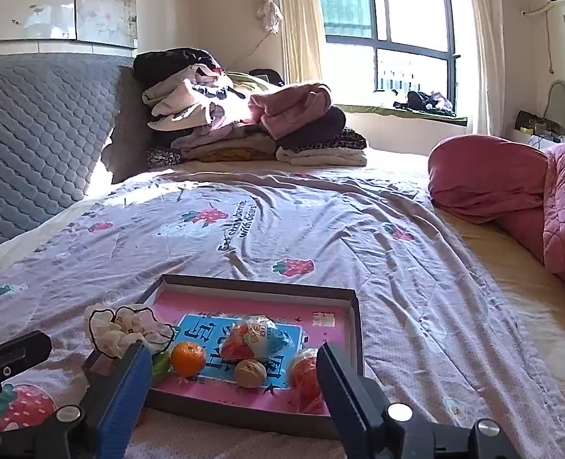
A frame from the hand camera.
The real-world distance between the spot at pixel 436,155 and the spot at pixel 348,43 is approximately 282.7 cm.
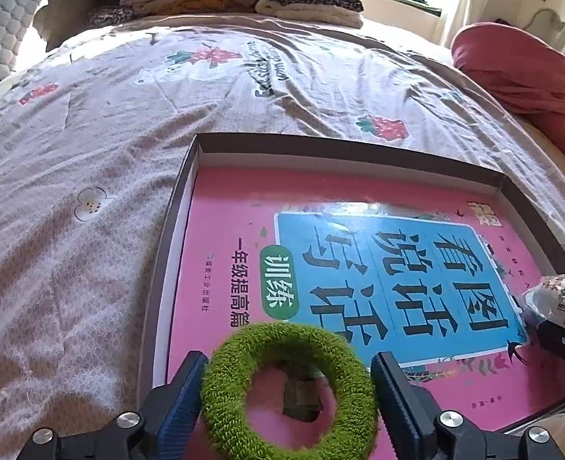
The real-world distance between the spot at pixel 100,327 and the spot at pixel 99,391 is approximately 3.5 cm.
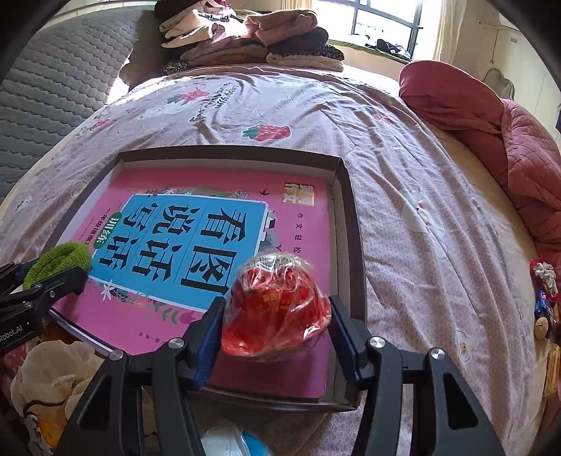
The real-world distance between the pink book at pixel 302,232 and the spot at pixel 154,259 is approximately 12.9 cm.
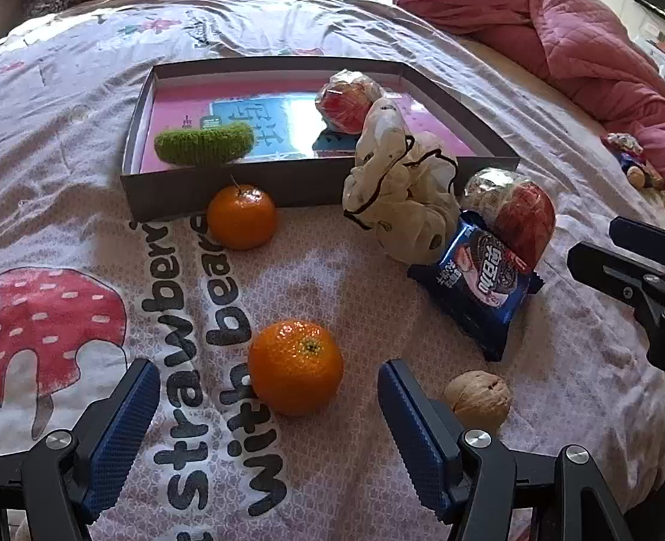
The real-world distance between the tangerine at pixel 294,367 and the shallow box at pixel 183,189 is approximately 12.7 cm.
